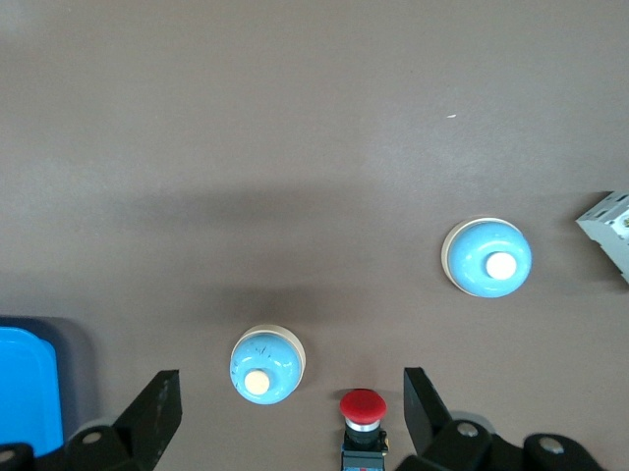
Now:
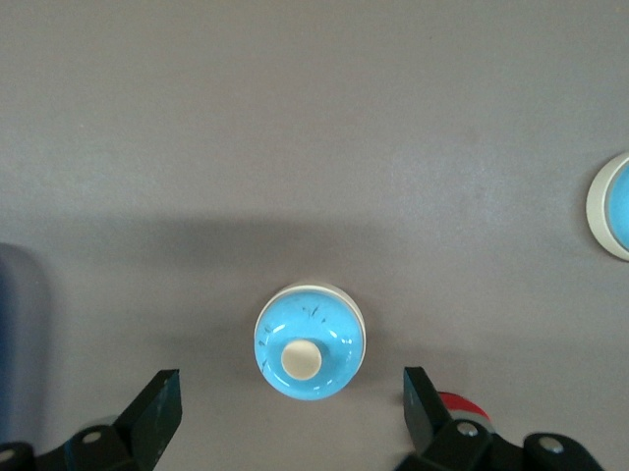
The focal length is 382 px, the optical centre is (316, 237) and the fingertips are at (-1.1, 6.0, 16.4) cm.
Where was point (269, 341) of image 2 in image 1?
[238, 371]
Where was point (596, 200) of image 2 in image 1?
[444, 254]
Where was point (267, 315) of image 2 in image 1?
[235, 354]
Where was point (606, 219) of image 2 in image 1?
[448, 267]
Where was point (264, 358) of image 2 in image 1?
[236, 381]
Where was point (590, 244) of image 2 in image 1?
[446, 281]
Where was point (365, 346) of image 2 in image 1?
[304, 364]
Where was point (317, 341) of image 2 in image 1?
[267, 369]
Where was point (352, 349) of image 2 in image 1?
[291, 370]
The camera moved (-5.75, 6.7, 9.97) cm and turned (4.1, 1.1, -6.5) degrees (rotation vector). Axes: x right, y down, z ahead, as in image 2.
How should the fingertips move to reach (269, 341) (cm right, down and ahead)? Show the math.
Same point in image 1: (238, 371)
Lens distortion: small
With the camera's turn undone = (238, 371) rotated by (-4.1, -1.1, 6.5) degrees = (211, 393)
Parallax in x = 211 − 269 = -58 px
Pixels from centre = 211 − 316 = -105 px
Depth = (focal length × move right − pixels from centre × move ahead) ÷ parallax = (382 × (-5.75) − (-105) × 9.97) ÷ (-58) = (-2196.5 − (-1046.85)) ÷ (-58) = -1149.65 ÷ (-58) = 19.8 cm
Right of the camera = (x − centre x) × depth ÷ focal length = (269 − 316) × 19.8 ÷ 382 = -2.4 cm
Down from the camera = (y − centre y) × depth ÷ focal length = (341 − 237) × 19.8 ÷ 382 = 5.4 cm
Offset = (right, down, depth) − fingertips = (-2.4, 5.4, 19.8) − (-1.1, 6.0, 16.4) = (-1.3, -0.6, 3.4) cm
Between the fingers? no
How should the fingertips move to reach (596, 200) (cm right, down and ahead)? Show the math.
Same point in image 1: (444, 254)
Lens distortion: small
With the camera's turn undone = (444, 254) rotated by (-4.1, -1.1, 6.5) degrees = (432, 295)
Parallax in x = 432 − 596 = -164 px
Pixels from centre = 432 − 316 = 116 px
Depth = (focal length × move right − pixels from centre × move ahead) ÷ parallax = (382 × (-5.75) − 116 × 9.97) ÷ (-164) = (-2196.5 − 1156.52) ÷ (-164) = -3353.02 ÷ (-164) = 20.4 cm
Right of the camera ≈ 15.1 cm
Down from the camera ≈ -2.0 cm
Offset = (right, down, depth) − fingertips = (15.1, -2.0, 20.4) − (-1.1, 6.0, 16.4) = (16.2, -8.0, 4.0) cm
Between the fingers? no
